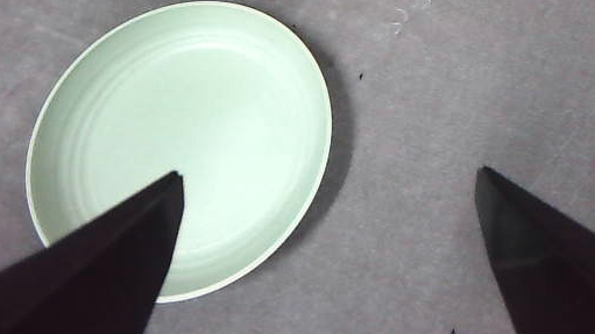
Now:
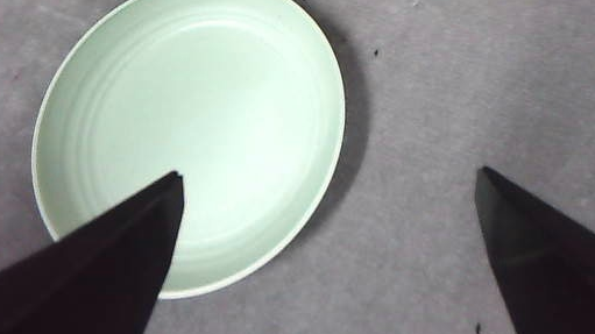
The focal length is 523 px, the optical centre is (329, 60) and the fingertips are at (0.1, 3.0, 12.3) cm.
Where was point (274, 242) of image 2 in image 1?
[259, 252]
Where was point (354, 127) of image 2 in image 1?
[339, 145]
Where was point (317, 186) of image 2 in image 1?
[303, 198]
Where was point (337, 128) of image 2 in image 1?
[323, 145]
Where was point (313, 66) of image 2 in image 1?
[302, 87]
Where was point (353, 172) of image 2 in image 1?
[337, 187]
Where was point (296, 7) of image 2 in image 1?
[287, 31]
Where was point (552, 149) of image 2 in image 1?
[522, 167]
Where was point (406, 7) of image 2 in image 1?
[389, 35]
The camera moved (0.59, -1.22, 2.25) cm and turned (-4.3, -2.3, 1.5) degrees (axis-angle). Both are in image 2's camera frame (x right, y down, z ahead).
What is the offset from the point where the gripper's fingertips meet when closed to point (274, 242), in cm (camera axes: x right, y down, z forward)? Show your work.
Match in image 1: (259, 252)
Lens distortion: small
Without the rotation = (259, 252) rotated by (4.3, 2.3, -1.5) degrees = (286, 209)
Disparity in y = 209 - 242 = -33 px
Pixels from centre = 209 - 60 = 149 px
Depth = (focal length × move down - pixels from centre × move ahead) / disparity = (523 × (-1.22) - 149 × 2.25) / (-33) = (-638.06 - 335.25) / (-33) = -973.31 / (-33) = 29.5 cm
Right of the camera = (x - centre x) × depth / focal length = (274 - 329) × 29.5 / 523 = -3.1 cm
Down from the camera = (y - centre y) × depth / focal length = (242 - 60) × 29.5 / 523 = 10.3 cm
From the fingertips = (right, down, depth) - fingertips = (-3.1, 10.3, 29.5) - (0.1, 3.0, 12.3) = (-3.2, 7.3, 17.2) cm
If I closed now, would that point be between the fingertips? no
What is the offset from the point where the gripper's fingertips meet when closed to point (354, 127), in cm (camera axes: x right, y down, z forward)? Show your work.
Match in image 1: (339, 145)
Lens distortion: small
Without the rotation = (339, 145) rotated by (4.3, 2.3, -1.5) degrees = (362, 105)
Disparity in y = 105 - 127 = -22 px
Pixels from centre = 105 - 60 = 45 px
Depth = (focal length × move down - pixels from centre × move ahead) / disparity = (523 × (-1.22) - 45 × 2.25) / (-22) = (-638.06 - 101.25) / (-22) = -739.31 / (-22) = 33.6 cm
Right of the camera = (x - centre x) × depth / focal length = (354 - 329) × 33.6 / 523 = 1.6 cm
Down from the camera = (y - centre y) × depth / focal length = (127 - 60) × 33.6 / 523 = 4.3 cm
From the fingertips = (right, down, depth) - fingertips = (1.6, 4.3, 33.6) - (0.1, 3.0, 12.3) = (1.5, 1.3, 21.3) cm
If I closed now, would that point be between the fingertips? no
